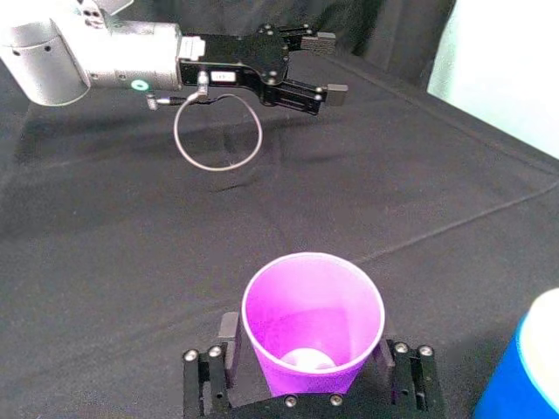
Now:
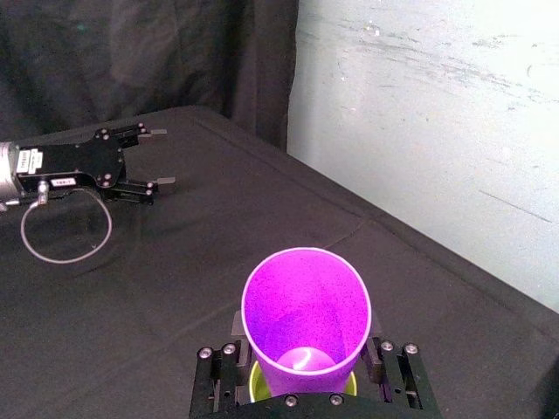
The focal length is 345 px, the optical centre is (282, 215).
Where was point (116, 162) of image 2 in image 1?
[282, 60]
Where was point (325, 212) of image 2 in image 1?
[501, 164]
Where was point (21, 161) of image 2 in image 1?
[183, 47]
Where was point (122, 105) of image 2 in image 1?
hidden
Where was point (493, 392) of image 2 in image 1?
out of view
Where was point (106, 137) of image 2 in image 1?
[270, 33]
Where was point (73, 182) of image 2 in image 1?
[233, 78]
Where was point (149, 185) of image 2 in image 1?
[318, 90]
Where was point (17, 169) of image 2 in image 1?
[180, 55]
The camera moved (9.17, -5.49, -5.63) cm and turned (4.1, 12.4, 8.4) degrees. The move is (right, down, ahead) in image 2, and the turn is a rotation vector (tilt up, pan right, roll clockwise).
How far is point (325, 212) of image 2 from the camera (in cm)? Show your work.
In image 1: (501, 164)
Lens distortion: small
With the camera's turn undone = (501, 164) rotated by (-4.1, -12.4, -8.4) degrees = (400, 170)
Parallax in x = 400 - 325 = 75 px
Pixels from centre = 400 - 282 = 118 px
Depth = (focal length × move right - pixels from centre × move ahead) / parallax = (345 × 9.17 - 118 × (-5.63)) / 75 = (3163.65 - (-664.34)) / 75 = 3827.99 / 75 = 51.0 cm
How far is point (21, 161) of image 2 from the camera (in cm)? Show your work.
In image 1: (183, 47)
Lens distortion: small
With the camera's turn undone = (183, 47) rotated by (-4.1, -12.4, -8.4) degrees = (76, 85)
Parallax in y = 85 - 161 = -76 px
Pixels from centre = 85 - 215 = -130 px
Depth = (focal length × move down - pixels from centre × move ahead) / parallax = (345 × (-5.49) - (-130) × (-5.63)) / (-76) = (-1894.05 - 731.9) / (-76) = -2625.95 / (-76) = 34.6 cm
